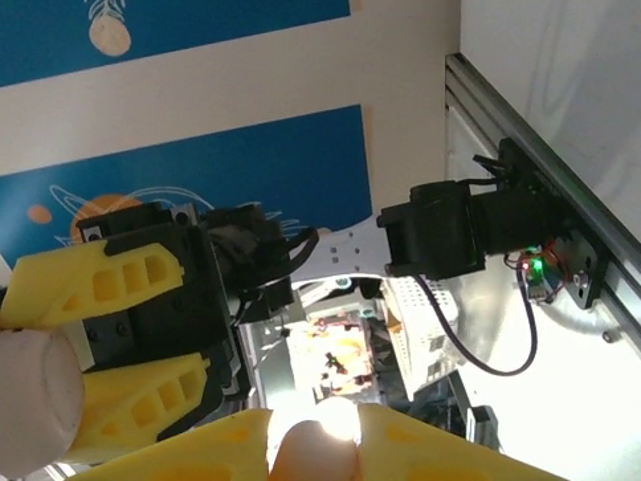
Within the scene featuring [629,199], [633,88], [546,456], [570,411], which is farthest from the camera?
[546,456]

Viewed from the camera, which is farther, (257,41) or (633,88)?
(257,41)

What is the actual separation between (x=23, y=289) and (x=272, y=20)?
57.9 cm

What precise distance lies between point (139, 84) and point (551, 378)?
0.625 m

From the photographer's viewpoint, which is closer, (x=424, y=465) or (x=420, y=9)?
(x=424, y=465)

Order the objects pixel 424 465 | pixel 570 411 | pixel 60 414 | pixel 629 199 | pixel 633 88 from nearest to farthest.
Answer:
pixel 424 465, pixel 60 414, pixel 633 88, pixel 629 199, pixel 570 411

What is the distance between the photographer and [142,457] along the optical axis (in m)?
0.070

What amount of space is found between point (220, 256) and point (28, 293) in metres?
0.162

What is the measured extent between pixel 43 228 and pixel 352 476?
86.0cm

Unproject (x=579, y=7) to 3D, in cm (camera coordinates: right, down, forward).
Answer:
(19.0, -17.1, 38.3)

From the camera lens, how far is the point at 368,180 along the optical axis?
82.9 centimetres

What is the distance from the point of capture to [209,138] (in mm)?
752

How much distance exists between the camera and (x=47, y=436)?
0.141m

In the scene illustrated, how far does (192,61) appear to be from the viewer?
2.236 feet

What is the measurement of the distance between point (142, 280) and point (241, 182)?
62.0cm

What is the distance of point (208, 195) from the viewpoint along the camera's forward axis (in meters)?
0.810

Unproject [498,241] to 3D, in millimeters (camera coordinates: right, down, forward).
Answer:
(160, 1, 472)

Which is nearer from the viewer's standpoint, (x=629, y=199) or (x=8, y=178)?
(x=629, y=199)

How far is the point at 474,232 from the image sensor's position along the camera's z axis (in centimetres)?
46.8

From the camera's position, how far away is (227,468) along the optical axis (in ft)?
0.225

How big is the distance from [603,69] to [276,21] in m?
0.420

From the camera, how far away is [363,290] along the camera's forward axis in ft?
3.362

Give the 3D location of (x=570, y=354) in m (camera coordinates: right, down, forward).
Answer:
(0.245, 0.112, 0.512)
